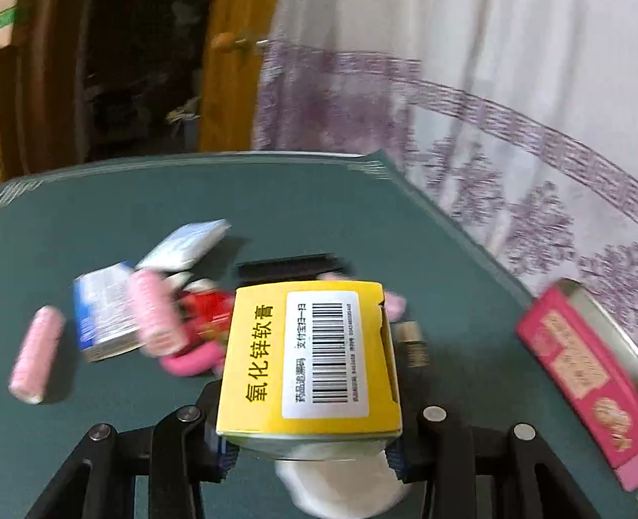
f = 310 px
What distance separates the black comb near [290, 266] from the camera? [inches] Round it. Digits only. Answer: 11
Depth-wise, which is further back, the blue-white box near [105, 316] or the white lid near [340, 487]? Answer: blue-white box
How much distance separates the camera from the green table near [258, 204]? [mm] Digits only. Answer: 393
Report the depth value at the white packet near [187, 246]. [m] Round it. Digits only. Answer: 0.25
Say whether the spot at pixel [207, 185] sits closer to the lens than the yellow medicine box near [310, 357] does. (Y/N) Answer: N.
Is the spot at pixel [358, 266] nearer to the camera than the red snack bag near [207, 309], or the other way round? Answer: red snack bag near [207, 309]
